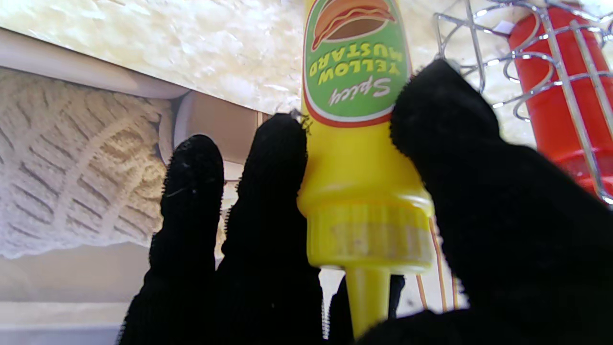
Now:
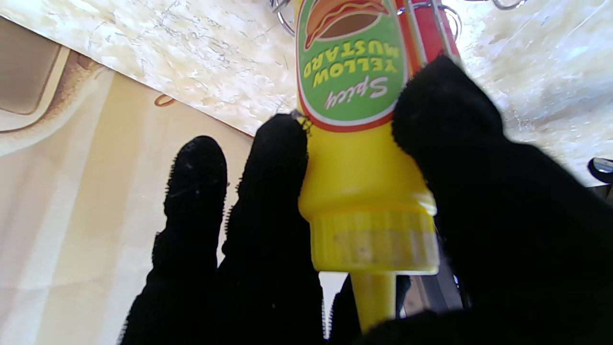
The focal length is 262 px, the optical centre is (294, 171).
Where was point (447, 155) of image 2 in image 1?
on the gripper
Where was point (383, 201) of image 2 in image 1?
moved
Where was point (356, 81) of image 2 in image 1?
moved
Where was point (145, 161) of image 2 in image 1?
hidden
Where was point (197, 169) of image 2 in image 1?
on the gripper
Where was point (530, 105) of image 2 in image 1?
out of view
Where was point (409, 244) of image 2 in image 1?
moved
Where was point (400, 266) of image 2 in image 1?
moved
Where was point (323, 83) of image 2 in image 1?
moved
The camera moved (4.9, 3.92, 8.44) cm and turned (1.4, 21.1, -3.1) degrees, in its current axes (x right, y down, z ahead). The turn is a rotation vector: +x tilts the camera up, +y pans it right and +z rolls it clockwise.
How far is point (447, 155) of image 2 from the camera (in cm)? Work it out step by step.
In image 1: it moves with the camera, so can't triangulate
Depth by eye ≈ 6.0 cm
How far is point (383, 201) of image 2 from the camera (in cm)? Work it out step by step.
In image 1: it moved, so can't triangulate
Depth by eye ≈ 7.5 cm
